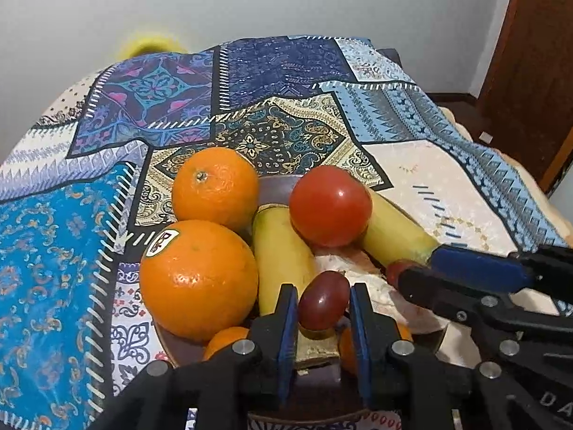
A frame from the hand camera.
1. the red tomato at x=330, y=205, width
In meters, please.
I'd say 0.047 m.
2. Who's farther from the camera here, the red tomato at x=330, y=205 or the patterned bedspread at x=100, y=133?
The farther one is the patterned bedspread.
